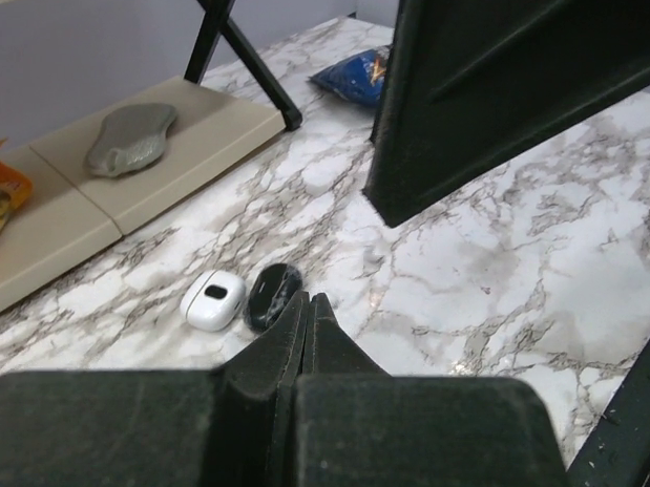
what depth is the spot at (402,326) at 31.8cm
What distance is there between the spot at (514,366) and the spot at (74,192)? 45.5cm
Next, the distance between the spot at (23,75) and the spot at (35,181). 16.4cm
